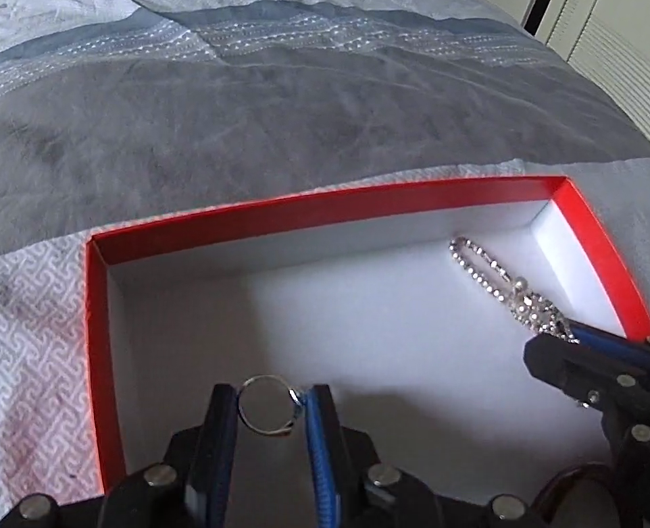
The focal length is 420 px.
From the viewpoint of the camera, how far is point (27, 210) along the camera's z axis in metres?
0.148

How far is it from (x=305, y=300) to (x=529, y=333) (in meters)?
0.099

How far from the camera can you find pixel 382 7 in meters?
0.394

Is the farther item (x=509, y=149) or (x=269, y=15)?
(x=269, y=15)

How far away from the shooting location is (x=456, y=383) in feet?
0.474

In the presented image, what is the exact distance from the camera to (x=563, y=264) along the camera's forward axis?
0.185 metres

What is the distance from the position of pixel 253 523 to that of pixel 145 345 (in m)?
0.067

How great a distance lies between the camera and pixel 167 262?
125 millimetres

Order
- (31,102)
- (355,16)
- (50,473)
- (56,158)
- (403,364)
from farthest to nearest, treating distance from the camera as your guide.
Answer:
1. (355,16)
2. (31,102)
3. (56,158)
4. (403,364)
5. (50,473)

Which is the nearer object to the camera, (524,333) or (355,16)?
(524,333)

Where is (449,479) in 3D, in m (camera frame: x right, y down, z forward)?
(0.045, 0.073, 0.125)

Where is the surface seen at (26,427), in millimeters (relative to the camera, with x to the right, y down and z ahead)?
(-96, 53, 101)

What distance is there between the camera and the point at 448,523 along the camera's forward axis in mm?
68

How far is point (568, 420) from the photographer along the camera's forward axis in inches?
5.72

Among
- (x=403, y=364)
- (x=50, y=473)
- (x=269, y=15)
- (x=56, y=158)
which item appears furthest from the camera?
(x=269, y=15)

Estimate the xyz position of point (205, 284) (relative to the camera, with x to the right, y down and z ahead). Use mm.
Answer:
(-41, 7, 140)

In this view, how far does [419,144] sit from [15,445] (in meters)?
0.231

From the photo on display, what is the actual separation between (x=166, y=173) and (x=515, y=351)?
169mm

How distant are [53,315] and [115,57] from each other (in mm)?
203

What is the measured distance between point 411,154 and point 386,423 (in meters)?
0.140

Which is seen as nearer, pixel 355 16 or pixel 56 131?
pixel 56 131

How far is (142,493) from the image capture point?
0.063 metres

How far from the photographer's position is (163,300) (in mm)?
133
